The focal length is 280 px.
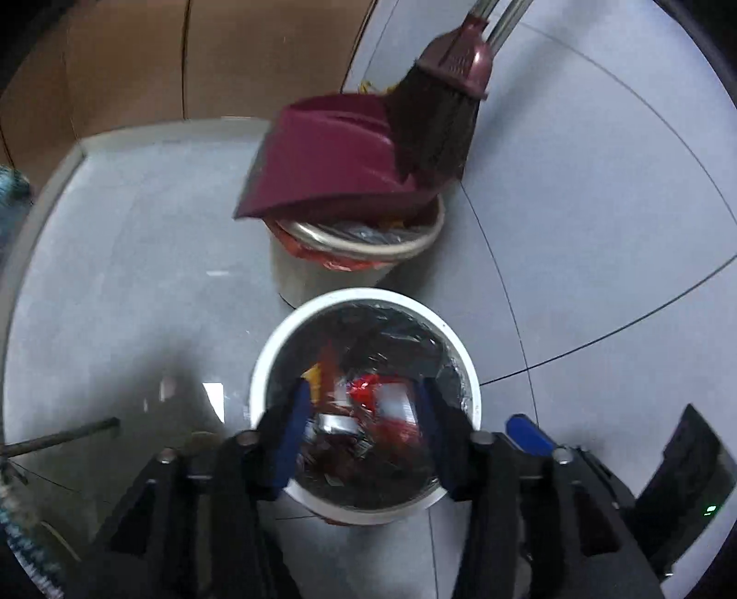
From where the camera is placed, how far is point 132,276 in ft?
1.515

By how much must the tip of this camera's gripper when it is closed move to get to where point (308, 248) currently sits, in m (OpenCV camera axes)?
(-0.063, -0.105, 0.181)

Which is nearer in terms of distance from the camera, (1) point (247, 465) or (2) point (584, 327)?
(1) point (247, 465)

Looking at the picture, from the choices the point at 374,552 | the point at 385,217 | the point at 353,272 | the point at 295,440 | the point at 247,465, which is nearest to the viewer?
the point at 247,465

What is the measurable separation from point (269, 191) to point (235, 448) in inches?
11.18

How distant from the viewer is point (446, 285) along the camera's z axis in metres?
0.463

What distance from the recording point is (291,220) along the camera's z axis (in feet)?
0.972

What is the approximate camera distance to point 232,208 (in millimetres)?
608

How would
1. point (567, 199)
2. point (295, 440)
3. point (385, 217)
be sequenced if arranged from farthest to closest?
point (385, 217)
point (567, 199)
point (295, 440)

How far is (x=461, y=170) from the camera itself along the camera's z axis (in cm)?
23.2

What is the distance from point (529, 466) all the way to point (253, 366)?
1.653 ft

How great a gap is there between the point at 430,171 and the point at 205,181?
63.2 centimetres

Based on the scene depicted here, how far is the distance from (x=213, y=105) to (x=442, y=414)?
2.942 ft

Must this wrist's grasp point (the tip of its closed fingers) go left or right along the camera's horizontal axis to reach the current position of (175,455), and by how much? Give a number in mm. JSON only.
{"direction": "left", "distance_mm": 57}

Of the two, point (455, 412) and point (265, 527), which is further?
point (265, 527)

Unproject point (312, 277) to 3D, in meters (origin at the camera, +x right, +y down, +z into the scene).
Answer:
(-0.073, -0.046, 0.393)

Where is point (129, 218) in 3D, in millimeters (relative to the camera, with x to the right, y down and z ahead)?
(-593, -231, 499)

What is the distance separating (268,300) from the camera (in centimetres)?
55.3

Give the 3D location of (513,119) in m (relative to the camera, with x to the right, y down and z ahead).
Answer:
(0.205, -0.262, 0.282)

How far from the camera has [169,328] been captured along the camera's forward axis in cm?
45.9

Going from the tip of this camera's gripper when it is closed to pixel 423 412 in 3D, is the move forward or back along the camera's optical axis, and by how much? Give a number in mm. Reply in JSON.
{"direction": "back", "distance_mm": 21}

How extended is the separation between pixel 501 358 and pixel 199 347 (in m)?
0.512

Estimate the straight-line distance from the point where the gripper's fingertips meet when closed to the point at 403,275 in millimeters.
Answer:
498

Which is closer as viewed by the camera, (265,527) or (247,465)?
(247,465)

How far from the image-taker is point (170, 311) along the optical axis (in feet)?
1.548

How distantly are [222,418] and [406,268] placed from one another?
1.556ft

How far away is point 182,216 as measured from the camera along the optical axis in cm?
55.5
